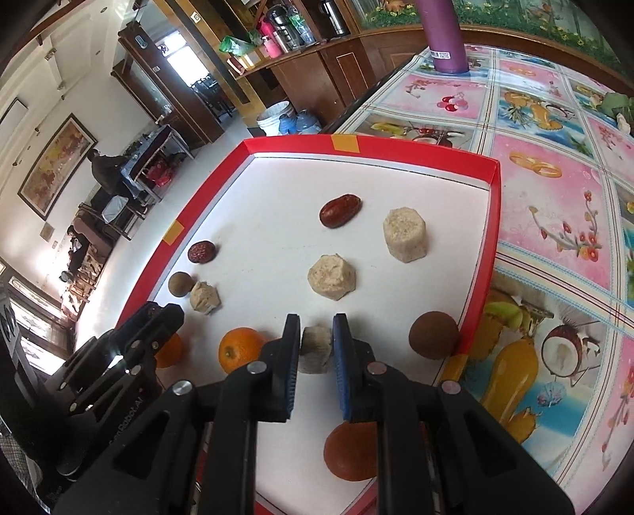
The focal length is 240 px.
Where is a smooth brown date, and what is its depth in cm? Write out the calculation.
Pixel: (340, 210)
Opposite edges: (322, 223), (358, 196)
Apparent span = √((358 - 322)² + (223 - 196)²) = 45 px
Real span ≈ 3.2 cm
Depth = focal length × real span / apparent span = 240 × 3.2 / 45 = 17.1 cm
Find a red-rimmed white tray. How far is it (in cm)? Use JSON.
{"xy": [258, 206], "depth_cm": 21.7}
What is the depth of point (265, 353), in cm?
9.1
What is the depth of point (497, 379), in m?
0.087
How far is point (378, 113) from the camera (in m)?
0.240
